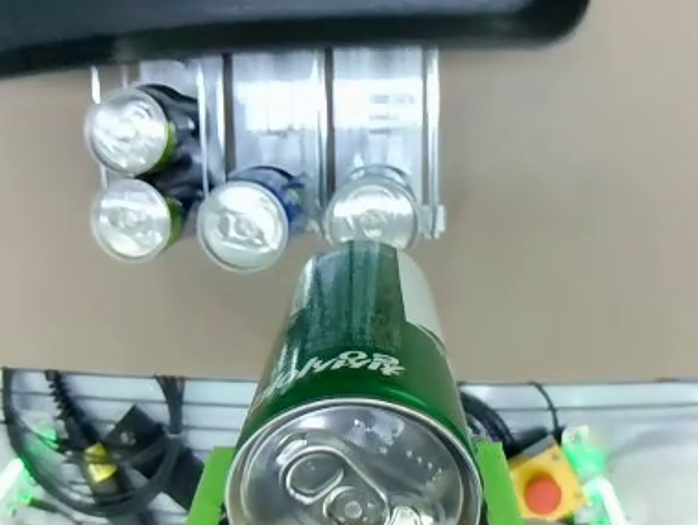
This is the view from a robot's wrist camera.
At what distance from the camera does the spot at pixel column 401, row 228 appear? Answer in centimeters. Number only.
36.3
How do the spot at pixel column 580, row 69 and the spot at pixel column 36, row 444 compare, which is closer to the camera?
spot at pixel column 580, row 69
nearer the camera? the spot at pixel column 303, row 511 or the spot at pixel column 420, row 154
spot at pixel column 303, row 511
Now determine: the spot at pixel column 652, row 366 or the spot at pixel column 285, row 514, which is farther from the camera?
spot at pixel column 652, row 366
